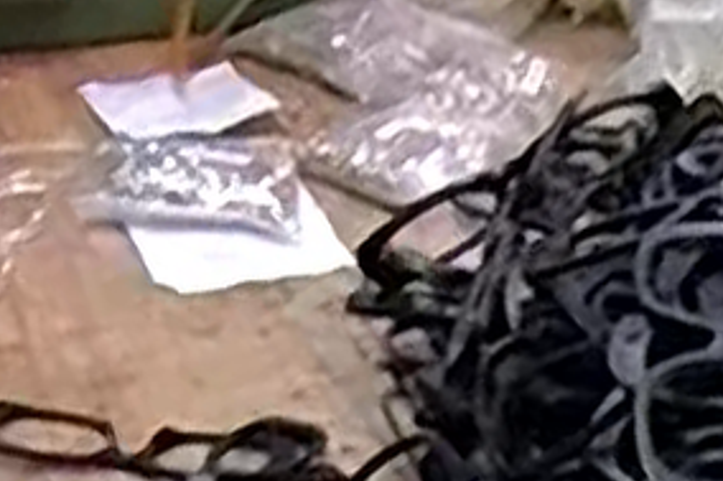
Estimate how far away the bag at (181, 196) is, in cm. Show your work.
Edge pixels: (87, 198), (300, 218)
Real span ~ 13.0 cm
Span in pixels = sqrt((300 - 87)**2 + (218 - 198)**2) = 214 px
Focal length ~ 1700 px
Depth = focal length * real span / span in pixels = 1700 * 13.0 / 214 = 103.3 cm
